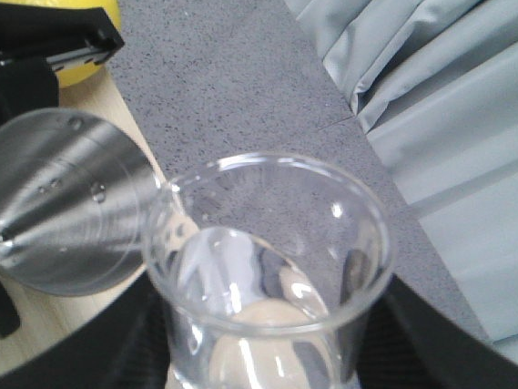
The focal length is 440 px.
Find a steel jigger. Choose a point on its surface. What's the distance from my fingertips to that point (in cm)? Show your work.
Where the fingertips would meet: pixel (272, 282), depth: about 11.7 cm
Steel jigger: pixel (63, 199), depth: about 12.0 cm
Ahead = object depth - fingertip depth = 12.0 - 11.7 = 0.3 cm
Right of the fingertips: about -5.6 cm
Down from the fingertips: about -2.2 cm
Total distance = sqrt(ahead^2 + right^2 + down^2) = sqrt(0.3^2 + (-5.6)^2 + (-2.2)^2) = 6.0 cm
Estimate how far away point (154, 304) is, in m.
0.089
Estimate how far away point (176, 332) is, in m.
0.092
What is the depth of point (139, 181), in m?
0.124
